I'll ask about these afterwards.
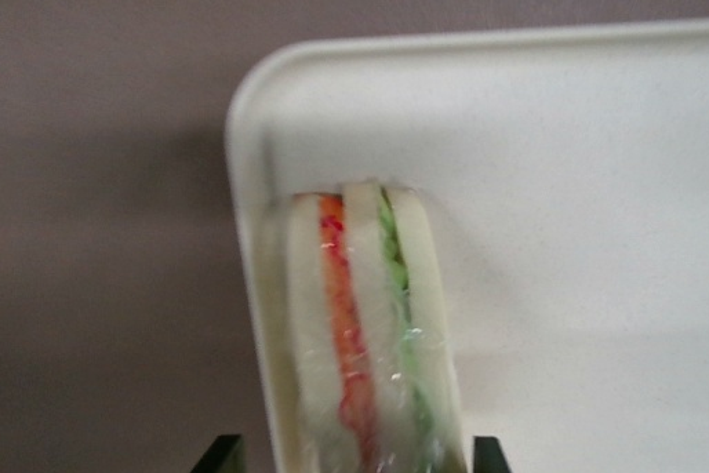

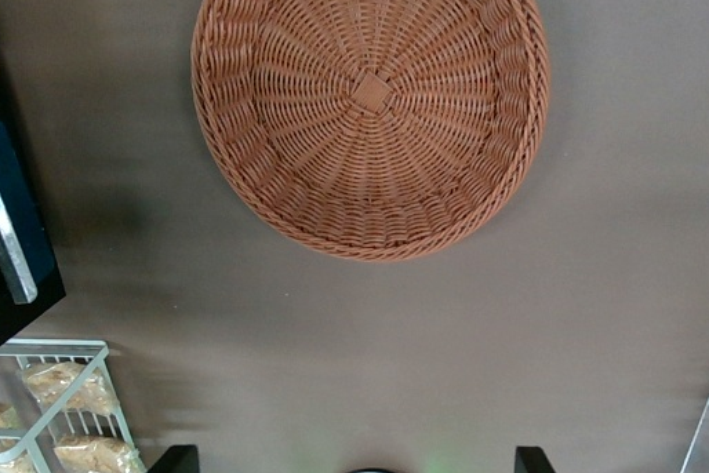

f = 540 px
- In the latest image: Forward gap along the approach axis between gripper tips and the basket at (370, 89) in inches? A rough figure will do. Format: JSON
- {"answer_in": 13}
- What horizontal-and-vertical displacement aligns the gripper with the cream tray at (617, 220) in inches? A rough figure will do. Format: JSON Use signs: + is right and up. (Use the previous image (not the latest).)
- {"right_in": 4, "up_in": 3}
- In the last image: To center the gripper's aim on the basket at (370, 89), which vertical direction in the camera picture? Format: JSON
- {"answer": "up"}
